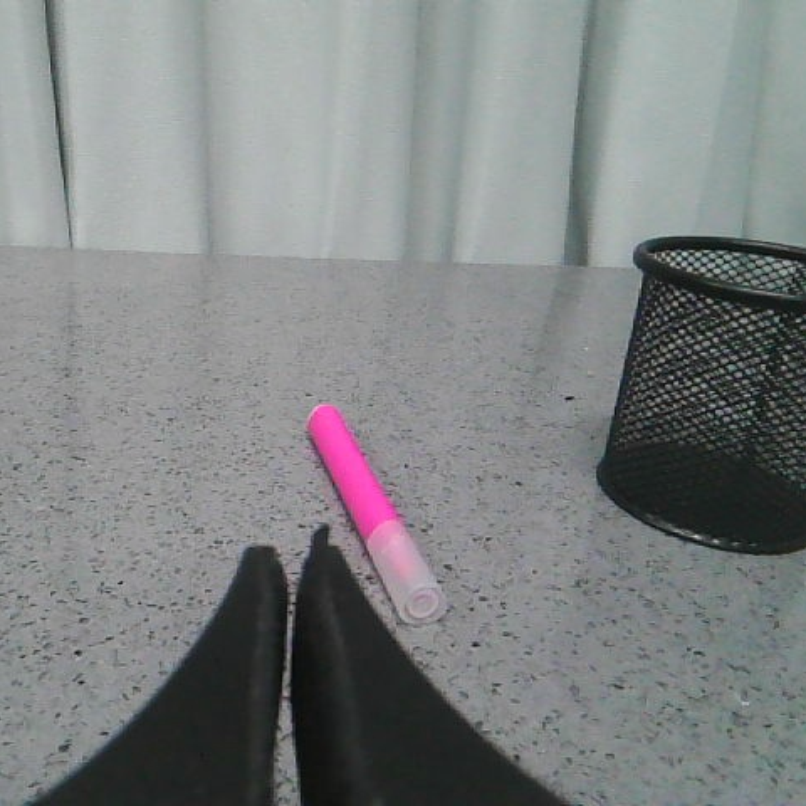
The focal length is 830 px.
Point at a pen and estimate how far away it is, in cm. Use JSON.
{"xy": [410, 583], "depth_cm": 25.4}
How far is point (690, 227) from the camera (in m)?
0.68
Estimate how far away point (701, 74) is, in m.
0.63
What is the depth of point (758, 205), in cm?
72.3
